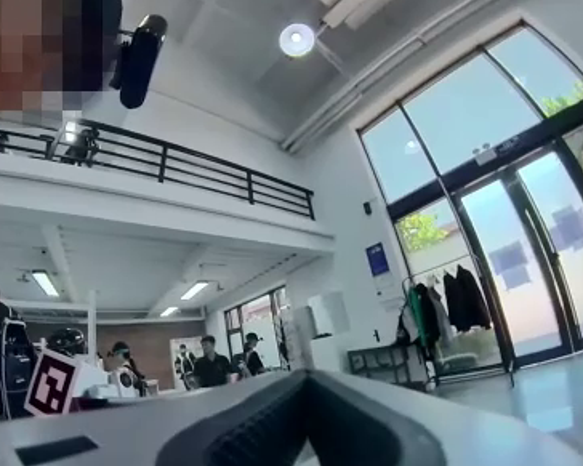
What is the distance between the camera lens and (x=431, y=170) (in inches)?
123.69

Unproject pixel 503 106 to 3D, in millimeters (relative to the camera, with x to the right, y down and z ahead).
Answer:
(2852, -1809, 2409)

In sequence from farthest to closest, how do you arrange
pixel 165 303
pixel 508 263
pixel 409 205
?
pixel 165 303, pixel 409 205, pixel 508 263

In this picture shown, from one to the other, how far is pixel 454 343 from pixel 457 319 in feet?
2.12

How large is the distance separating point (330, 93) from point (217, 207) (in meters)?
3.36

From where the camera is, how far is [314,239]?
367.5 centimetres

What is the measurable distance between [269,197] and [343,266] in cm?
159.5

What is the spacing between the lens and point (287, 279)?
15.134 ft

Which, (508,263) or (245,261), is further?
(245,261)

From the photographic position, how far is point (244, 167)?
3.64 meters

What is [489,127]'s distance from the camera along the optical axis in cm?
256.5

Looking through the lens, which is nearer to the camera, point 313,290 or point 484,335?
point 484,335

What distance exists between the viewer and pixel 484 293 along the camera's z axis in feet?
7.52

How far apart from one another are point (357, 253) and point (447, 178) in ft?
5.52

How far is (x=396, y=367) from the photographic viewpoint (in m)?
2.56

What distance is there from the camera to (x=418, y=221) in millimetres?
3182

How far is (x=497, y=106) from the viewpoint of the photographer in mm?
2483

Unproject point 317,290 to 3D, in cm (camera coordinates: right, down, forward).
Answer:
(44.2, 97.7, 397.4)

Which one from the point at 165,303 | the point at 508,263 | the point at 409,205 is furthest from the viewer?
the point at 165,303

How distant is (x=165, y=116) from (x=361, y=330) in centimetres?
438.3

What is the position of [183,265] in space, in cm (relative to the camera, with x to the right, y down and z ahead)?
(-176.6, 50.5, 376.4)

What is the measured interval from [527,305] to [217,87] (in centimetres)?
577.2
